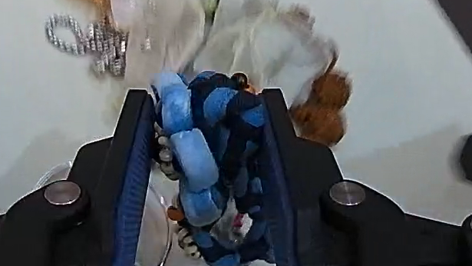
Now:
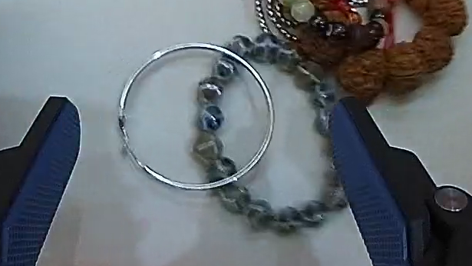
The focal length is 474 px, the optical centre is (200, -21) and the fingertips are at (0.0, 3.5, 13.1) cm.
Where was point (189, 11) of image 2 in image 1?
[79, 119]
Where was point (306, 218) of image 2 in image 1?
out of view
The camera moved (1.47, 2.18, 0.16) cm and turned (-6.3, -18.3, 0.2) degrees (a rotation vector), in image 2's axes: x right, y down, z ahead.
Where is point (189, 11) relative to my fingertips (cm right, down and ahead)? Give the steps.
In image 1: (79, 119)
Lens distortion: too large to triangulate
Depth by eye ≈ 17.4 cm
Right of the camera = (x - centre x) · depth / focal length = (189 - 200) · 17.4 / 474 = -0.4 cm
Down from the camera = (y - centre y) · depth / focal length = (11 - (-21)) · 17.4 / 474 = 1.2 cm
Offset = (right, down, depth) - fingertips = (-0.4, 1.2, 17.4) - (0.0, 3.5, 13.1) = (-0.4, -2.3, 4.3) cm
Between the fingers? no
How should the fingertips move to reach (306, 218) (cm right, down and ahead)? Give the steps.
In image 1: out of view, so can't triangulate
Depth by eye ≈ 13.7 cm
Right of the camera ≈ 3.4 cm
Down from the camera ≈ 7.7 cm
Offset = (right, down, depth) - fingertips = (3.4, 7.7, 13.7) - (0.0, 3.5, 13.1) = (3.4, 4.2, 0.6) cm
Between the fingers? no
